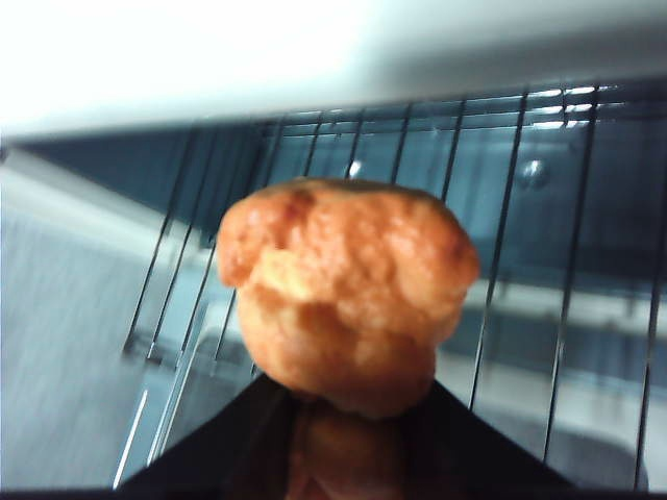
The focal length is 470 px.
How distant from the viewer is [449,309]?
8.3 cm

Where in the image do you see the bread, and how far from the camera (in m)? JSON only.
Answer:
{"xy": [344, 293], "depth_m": 0.080}

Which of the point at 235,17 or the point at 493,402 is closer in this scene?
the point at 235,17

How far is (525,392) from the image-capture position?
21.2 cm

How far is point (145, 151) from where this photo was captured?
25.0 centimetres

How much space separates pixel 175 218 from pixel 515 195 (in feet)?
0.607

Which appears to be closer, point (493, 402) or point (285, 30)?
point (285, 30)

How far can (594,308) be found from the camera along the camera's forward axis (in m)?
0.206

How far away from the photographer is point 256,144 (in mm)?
311

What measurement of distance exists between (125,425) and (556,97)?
1.141 feet

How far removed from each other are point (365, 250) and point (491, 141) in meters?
0.195

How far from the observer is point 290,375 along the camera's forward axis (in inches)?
3.26

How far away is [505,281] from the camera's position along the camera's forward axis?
0.227 m

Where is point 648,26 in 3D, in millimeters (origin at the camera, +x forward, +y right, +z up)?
(67, 44, 32)

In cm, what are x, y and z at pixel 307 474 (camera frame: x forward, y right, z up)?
(9.1, -0.7, -4.4)

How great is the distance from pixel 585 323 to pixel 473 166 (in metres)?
0.096

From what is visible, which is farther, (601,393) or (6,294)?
(6,294)

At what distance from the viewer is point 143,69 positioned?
11.3cm
